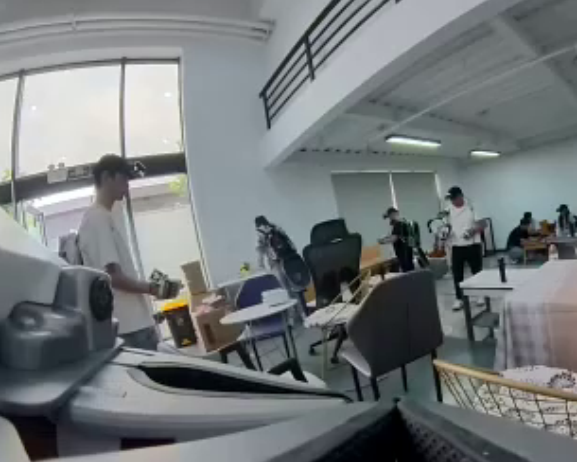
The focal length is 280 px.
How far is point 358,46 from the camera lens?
2.376 meters

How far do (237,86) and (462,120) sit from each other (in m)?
3.646

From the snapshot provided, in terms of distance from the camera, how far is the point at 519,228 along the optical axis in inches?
163.36

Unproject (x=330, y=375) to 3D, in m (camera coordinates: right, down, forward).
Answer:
(0.272, 1.136, 2.092)

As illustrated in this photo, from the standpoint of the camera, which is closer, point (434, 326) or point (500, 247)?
point (434, 326)

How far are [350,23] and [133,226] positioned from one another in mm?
3787

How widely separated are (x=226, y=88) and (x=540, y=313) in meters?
4.970

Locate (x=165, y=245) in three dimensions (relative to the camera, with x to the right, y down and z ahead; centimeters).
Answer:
(-180.6, 18.5, 436.0)

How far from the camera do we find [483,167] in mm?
5047

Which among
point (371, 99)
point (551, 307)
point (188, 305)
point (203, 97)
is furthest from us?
point (203, 97)

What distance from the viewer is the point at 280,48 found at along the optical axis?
418.6 centimetres

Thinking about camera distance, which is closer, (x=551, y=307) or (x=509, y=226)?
(x=551, y=307)

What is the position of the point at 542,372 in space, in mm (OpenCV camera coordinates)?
(711, 422, 547)

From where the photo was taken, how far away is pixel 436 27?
5.270 ft

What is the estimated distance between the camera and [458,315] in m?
2.428

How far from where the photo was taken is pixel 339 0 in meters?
2.666

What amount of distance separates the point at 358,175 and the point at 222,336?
357.5 cm

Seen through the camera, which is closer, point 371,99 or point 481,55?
point 481,55

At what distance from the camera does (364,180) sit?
17.225 feet

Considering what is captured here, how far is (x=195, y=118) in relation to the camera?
4373 mm

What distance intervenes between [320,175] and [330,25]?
2474 millimetres

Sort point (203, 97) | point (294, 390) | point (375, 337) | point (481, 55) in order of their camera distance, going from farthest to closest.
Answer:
point (203, 97) > point (481, 55) > point (375, 337) > point (294, 390)

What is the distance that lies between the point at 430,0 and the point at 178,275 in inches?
171.49
